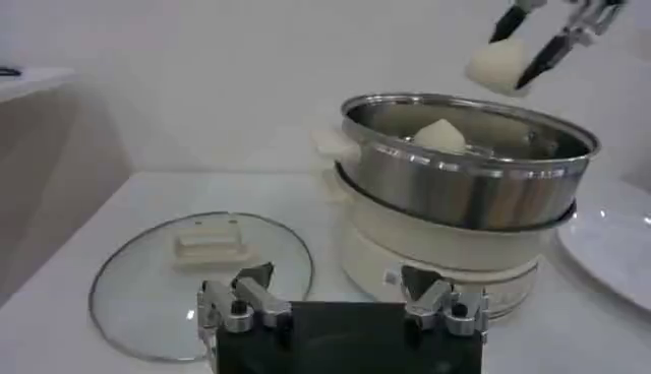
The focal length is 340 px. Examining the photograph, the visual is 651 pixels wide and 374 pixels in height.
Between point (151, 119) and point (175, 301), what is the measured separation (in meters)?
0.43

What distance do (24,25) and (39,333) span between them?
0.56 metres

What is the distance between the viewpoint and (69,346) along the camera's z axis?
0.36 m

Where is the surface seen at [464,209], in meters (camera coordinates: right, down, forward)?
(0.131, 0.021, 0.311)

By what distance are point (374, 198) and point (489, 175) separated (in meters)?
0.12

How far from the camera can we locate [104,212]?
1.933 ft

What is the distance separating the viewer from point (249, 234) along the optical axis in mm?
551

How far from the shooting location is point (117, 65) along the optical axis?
2.107 feet

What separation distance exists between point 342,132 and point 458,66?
420mm

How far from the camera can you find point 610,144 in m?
0.78

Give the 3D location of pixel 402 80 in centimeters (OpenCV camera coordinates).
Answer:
(16.2, -21.8, 68.5)

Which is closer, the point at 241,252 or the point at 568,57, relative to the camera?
the point at 241,252

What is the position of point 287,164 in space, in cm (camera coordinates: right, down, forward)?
(-8.1, -5.2, 75.9)

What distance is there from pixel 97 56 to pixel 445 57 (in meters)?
0.67

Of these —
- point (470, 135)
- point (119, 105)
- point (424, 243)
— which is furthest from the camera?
point (119, 105)

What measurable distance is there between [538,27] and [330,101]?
0.43 m

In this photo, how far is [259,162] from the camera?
75.4 cm

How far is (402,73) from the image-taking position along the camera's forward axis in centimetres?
67.8

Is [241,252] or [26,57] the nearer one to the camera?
[241,252]

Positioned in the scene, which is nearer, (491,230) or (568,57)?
(491,230)

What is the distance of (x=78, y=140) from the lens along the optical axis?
2.328 ft

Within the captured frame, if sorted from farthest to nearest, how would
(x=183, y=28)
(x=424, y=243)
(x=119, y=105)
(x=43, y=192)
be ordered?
(x=43, y=192) > (x=119, y=105) > (x=183, y=28) > (x=424, y=243)

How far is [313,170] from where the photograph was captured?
770 mm
